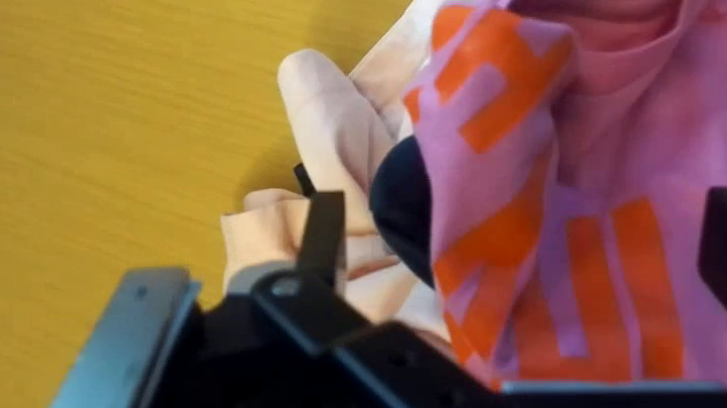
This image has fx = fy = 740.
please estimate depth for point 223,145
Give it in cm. Maybe 38.7 cm.
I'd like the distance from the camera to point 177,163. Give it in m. The depth is 0.402 m.
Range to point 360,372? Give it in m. Approximately 0.092 m.
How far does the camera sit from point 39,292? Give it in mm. 471 mm or so.
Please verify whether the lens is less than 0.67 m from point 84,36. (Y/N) Y
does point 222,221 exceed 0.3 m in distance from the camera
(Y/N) Y
